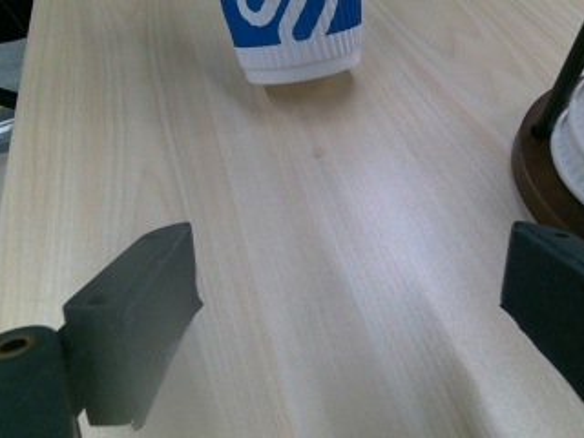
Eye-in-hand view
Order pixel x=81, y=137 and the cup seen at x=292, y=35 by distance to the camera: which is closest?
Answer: The cup seen at x=292, y=35
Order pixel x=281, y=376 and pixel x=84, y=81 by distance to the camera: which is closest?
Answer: Pixel x=281, y=376
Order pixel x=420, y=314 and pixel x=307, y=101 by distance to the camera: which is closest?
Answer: Pixel x=420, y=314
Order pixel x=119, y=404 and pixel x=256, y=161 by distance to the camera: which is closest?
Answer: Pixel x=119, y=404
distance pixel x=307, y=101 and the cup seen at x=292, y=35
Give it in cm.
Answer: 4.1 centimeters
